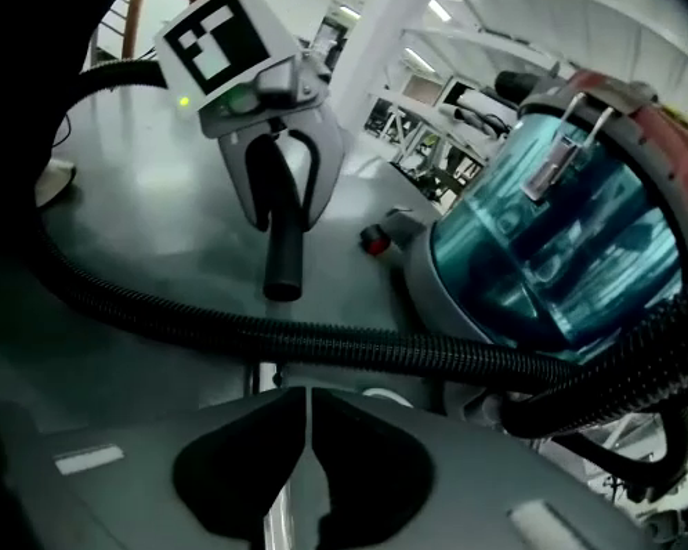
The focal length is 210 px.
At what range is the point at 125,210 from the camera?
0.640ft

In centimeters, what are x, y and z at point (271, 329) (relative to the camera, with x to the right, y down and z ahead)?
(-5.9, 4.6, 16.2)

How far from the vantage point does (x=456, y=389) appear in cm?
18.2

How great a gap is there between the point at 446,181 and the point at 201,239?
71.53 inches

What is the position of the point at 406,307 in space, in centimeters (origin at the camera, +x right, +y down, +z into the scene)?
(10.2, 5.2, 33.5)

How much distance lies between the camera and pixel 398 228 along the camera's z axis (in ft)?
1.078

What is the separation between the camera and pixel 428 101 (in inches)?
30.84

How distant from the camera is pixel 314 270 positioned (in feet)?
0.962

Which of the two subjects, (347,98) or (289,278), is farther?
(347,98)

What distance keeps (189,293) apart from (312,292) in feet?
0.488

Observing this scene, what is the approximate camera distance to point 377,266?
36.9 cm

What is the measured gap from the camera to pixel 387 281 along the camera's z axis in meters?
0.355

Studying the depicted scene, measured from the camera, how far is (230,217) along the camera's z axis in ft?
0.914

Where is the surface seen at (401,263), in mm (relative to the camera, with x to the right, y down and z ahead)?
(113, -23, 412)

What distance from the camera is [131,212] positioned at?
0.200 meters

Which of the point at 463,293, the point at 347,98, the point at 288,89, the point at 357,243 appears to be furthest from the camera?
the point at 347,98

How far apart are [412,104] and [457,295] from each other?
3.473ft

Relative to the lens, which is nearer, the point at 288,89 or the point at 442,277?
the point at 288,89

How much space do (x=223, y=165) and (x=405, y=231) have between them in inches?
14.89

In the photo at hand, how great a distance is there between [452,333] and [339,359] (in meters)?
0.139

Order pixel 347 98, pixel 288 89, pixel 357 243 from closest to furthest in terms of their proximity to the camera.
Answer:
pixel 288 89, pixel 357 243, pixel 347 98

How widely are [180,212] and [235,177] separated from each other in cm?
16.2

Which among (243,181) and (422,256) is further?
(422,256)
